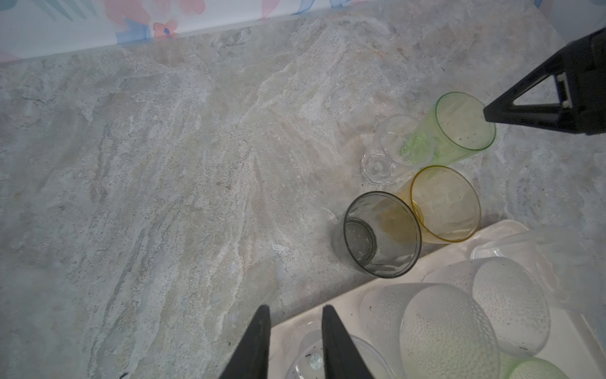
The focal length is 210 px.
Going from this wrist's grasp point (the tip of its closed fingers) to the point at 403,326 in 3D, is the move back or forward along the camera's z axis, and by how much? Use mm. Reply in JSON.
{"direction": "forward", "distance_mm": 57}

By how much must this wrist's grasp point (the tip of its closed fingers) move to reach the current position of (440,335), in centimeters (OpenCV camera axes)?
(10.2, 4.4, 5.8)

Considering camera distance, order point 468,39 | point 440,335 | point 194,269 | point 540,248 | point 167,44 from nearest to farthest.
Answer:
point 440,335
point 194,269
point 540,248
point 167,44
point 468,39

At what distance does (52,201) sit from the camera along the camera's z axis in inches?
9.73

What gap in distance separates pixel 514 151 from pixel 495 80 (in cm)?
13.3

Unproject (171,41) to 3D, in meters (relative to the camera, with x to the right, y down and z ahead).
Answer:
(-0.198, -0.222, 0.332)

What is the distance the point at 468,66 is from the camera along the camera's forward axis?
38.6cm

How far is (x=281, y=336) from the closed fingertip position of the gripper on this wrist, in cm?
16.2

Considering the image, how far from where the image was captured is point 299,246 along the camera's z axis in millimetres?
261

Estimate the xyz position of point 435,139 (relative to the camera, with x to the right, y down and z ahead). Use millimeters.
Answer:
(156, -57, 243)

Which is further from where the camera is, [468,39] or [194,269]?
[468,39]

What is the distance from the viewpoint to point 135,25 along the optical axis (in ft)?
1.077

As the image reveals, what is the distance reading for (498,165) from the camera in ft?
1.077

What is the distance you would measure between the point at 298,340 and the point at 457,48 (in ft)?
1.721

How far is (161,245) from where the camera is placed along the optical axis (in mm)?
246

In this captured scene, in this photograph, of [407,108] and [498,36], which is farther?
[498,36]

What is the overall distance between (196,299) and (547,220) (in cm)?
48.5

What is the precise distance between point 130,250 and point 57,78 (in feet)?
0.845

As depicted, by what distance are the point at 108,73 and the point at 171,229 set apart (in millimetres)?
240

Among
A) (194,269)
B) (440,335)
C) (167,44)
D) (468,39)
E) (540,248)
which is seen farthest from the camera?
(468,39)

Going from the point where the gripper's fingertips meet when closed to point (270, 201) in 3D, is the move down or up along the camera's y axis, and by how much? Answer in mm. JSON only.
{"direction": "up", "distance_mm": 41}

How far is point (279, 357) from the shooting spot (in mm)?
223

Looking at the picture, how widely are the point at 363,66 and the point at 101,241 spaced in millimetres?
432

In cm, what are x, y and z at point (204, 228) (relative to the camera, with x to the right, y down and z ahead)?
(-11.3, 3.9, 25.6)

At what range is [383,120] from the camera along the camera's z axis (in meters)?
0.328

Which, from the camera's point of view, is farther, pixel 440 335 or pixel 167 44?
pixel 167 44

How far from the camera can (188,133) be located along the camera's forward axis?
0.290 metres
